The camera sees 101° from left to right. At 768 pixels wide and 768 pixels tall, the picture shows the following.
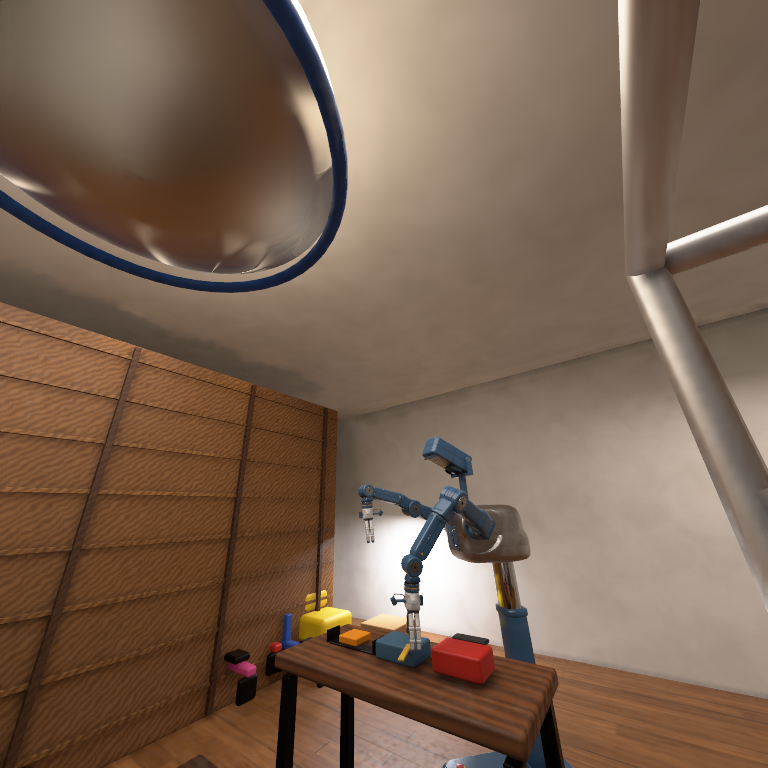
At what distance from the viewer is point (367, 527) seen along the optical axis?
62.73 inches

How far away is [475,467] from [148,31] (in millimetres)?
4231

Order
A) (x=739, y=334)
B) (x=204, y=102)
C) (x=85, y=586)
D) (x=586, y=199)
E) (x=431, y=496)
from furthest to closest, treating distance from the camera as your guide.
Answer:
(x=431, y=496) → (x=739, y=334) → (x=85, y=586) → (x=586, y=199) → (x=204, y=102)

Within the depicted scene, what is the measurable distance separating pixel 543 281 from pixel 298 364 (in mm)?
2620

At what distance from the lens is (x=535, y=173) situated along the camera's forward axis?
166.8 cm

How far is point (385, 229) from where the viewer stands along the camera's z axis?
1.964 meters

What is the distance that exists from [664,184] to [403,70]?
4.874ft

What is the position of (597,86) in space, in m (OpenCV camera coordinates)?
(0.912, -1.271, 1.332)

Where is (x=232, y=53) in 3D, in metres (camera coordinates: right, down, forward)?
(-0.359, -0.782, 0.738)

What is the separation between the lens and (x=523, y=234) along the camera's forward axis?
2.035 metres

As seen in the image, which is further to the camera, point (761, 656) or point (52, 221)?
point (761, 656)

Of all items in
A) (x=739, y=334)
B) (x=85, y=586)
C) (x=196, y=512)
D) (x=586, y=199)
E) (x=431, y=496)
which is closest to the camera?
(x=586, y=199)

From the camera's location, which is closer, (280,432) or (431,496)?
(280,432)

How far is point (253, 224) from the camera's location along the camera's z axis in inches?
44.82

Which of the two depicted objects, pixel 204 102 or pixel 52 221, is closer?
pixel 204 102

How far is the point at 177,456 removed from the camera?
261.1cm

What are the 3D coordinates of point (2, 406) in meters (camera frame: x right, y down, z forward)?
(-2.345, 0.138, 1.916)

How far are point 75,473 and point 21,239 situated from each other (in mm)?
1522

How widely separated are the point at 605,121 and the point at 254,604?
4115 millimetres

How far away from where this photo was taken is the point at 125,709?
2.006m

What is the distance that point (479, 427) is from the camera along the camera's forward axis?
420.0 cm

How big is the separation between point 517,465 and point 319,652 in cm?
312.1

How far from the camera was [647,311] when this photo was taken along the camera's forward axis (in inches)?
14.64
